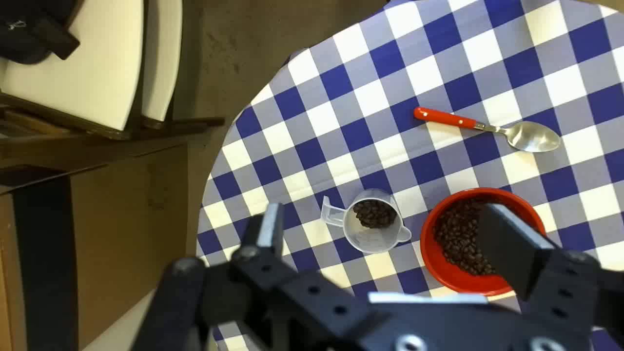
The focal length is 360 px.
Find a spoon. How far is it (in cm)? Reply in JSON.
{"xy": [487, 127], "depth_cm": 51.5}
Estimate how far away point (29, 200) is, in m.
0.845
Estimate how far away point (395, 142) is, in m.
0.556
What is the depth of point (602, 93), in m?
0.481
